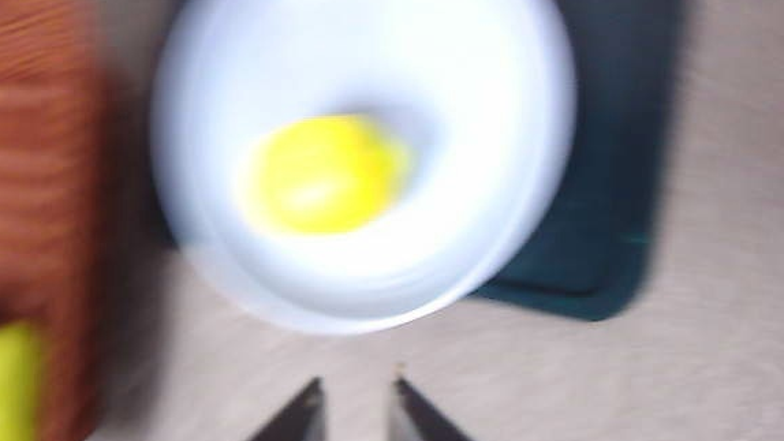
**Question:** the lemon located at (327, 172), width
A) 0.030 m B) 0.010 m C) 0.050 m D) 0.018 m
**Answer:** C)

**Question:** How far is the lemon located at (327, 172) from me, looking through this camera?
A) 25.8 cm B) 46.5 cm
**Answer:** A)

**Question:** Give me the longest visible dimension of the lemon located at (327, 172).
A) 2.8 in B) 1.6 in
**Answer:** A)

